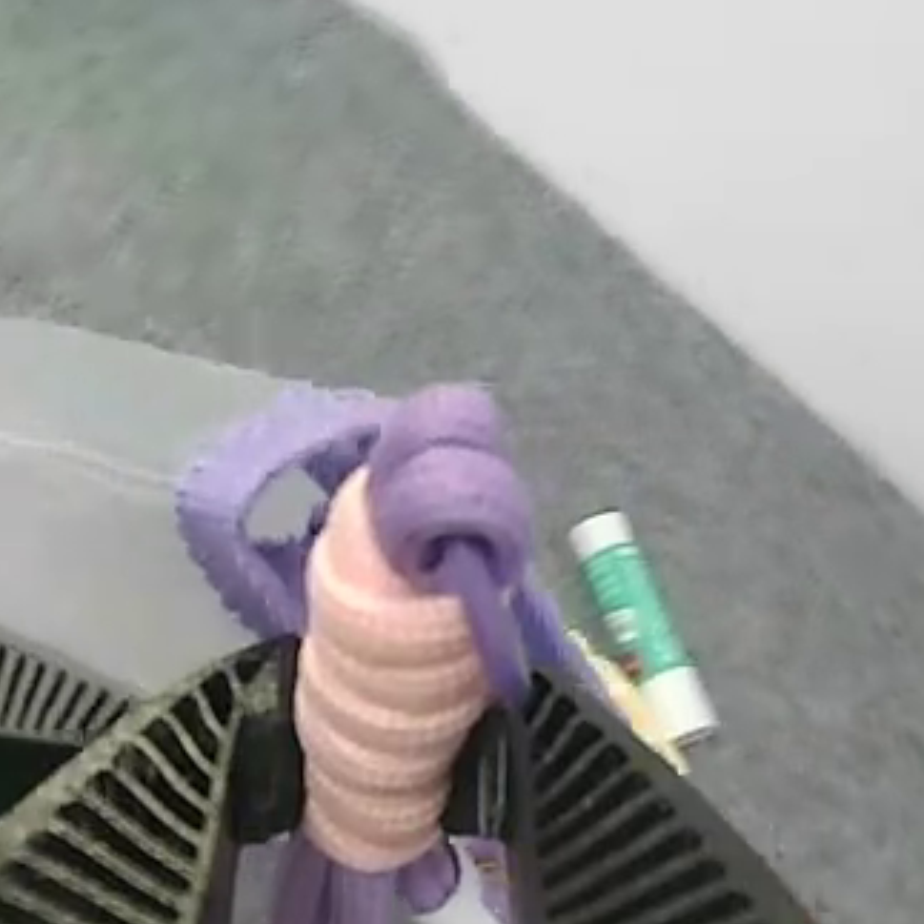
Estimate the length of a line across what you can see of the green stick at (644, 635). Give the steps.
Real size ≈ 8.7 cm
Endpoints: (590, 515), (692, 742)
Size in pixels = sqrt((692 - 590)^2 + (742 - 515)^2) = 249 px
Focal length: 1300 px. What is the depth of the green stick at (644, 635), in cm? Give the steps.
Depth = focal length * real size / size in pixels = 1300 * 8.7 / 249 = 45.4 cm
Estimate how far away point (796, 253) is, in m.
0.500
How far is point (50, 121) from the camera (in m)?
0.517
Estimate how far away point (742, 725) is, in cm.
44.0
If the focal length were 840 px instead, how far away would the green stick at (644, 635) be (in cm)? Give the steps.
Depth = focal length * real size / size in pixels = 840 * 8.7 / 249 = 29.3 cm
